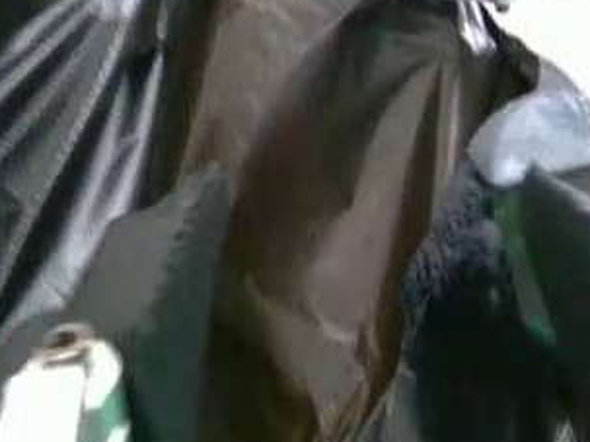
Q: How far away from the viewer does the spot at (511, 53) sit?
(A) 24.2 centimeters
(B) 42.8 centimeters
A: (A) 24.2 centimeters
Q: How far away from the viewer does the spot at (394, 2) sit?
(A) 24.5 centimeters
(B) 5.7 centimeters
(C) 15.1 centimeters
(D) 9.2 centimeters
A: (A) 24.5 centimeters
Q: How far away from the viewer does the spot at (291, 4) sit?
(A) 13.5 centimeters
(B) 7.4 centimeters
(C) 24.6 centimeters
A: (C) 24.6 centimeters
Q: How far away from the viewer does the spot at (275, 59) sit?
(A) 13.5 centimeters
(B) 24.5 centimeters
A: (B) 24.5 centimeters
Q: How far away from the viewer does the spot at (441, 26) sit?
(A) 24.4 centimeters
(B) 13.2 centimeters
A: (A) 24.4 centimeters
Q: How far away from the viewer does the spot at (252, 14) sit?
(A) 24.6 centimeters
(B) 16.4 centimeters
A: (A) 24.6 centimeters
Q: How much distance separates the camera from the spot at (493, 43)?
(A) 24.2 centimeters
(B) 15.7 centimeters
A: (A) 24.2 centimeters
